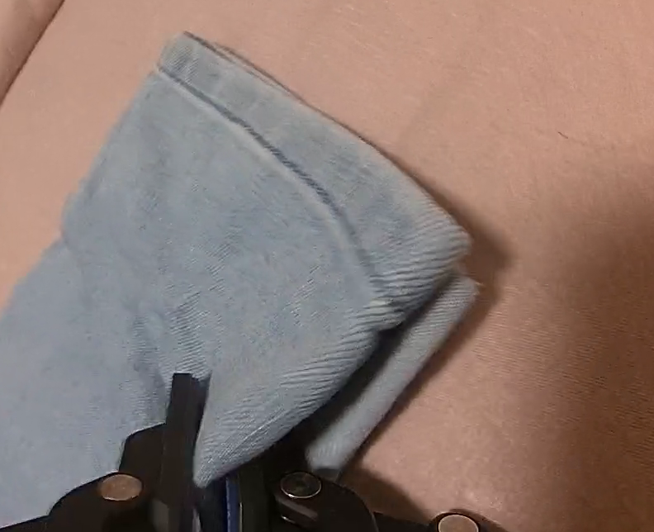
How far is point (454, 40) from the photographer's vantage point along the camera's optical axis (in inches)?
3.79

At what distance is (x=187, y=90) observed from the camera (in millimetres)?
148

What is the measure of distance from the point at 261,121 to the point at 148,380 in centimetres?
7.2

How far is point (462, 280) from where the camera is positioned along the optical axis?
0.081 metres

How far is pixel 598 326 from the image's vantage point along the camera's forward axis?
0.065m

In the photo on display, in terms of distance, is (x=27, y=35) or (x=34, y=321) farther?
(x=27, y=35)

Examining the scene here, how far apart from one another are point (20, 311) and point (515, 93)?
20.0 centimetres

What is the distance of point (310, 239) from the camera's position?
0.328ft

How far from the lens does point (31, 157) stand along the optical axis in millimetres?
279

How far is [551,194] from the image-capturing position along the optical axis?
75 mm

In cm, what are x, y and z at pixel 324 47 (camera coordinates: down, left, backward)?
(-5.5, -0.1, -12.2)

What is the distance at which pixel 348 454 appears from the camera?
0.086 meters

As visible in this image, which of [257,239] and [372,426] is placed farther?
[257,239]

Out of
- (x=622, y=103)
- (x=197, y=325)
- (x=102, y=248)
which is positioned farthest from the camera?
(x=102, y=248)

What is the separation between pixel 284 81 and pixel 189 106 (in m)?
0.033

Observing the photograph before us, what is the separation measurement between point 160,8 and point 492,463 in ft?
0.750

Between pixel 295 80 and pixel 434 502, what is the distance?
102mm

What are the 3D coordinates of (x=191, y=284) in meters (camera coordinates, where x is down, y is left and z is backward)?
(0.005, 0.033, -0.123)

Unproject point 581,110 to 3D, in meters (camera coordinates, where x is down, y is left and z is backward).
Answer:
(-0.025, -0.044, -0.075)

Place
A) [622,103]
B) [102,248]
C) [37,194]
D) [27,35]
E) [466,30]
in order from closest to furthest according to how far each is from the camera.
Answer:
[622,103], [466,30], [102,248], [37,194], [27,35]

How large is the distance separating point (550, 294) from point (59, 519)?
8.0cm

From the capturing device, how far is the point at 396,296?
82 mm

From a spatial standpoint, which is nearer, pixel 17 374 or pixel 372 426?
pixel 372 426
